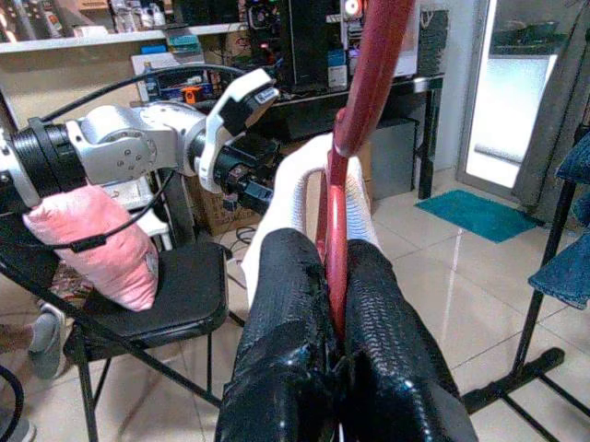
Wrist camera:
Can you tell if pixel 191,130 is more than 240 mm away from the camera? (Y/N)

Y

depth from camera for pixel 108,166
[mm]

~339 mm

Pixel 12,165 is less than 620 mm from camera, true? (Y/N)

Y

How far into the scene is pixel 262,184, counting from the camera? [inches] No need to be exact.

~14 in

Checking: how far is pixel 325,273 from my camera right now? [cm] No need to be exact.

~7 cm

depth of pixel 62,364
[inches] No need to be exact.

~48 in

